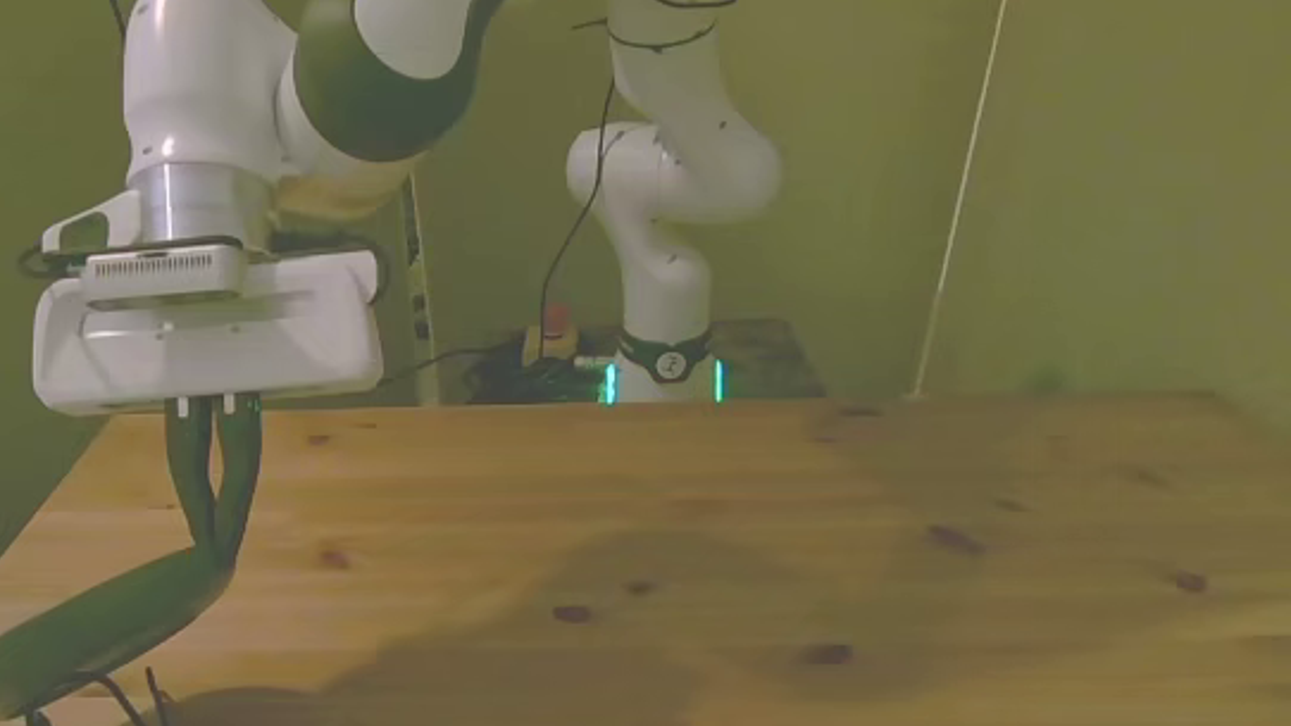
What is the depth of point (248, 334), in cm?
53.2
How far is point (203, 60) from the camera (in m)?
0.528
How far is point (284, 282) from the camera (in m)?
0.537
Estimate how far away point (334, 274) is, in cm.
53.3
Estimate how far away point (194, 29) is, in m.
0.529
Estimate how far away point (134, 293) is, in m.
0.539
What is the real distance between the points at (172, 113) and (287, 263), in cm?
10.3
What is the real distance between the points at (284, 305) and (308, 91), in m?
0.118
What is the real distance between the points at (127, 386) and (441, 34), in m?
0.265
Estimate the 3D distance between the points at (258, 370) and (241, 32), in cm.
20.1
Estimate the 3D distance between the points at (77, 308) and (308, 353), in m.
0.140
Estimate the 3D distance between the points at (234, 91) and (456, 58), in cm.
13.1
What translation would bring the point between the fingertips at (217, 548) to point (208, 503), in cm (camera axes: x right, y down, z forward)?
-0.6, -2.6, 0.1
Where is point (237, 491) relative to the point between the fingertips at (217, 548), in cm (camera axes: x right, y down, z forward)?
1.3, -3.3, -0.6
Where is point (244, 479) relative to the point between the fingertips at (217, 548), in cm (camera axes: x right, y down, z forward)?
1.4, -4.0, 0.3
